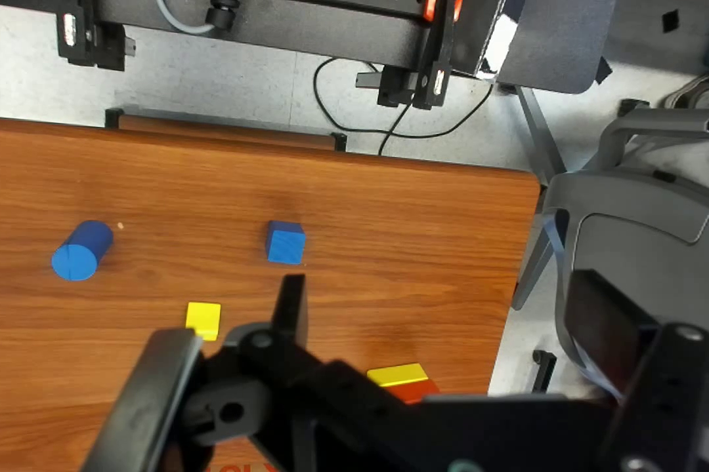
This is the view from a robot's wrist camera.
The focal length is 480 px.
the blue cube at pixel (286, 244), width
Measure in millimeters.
Approximately 33 mm.

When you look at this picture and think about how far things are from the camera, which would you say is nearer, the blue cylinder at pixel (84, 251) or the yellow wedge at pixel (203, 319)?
The blue cylinder.

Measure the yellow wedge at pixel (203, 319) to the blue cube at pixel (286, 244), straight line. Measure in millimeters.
Approximately 114 mm.

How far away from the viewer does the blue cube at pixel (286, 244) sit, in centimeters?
Approximately 42.5 cm.

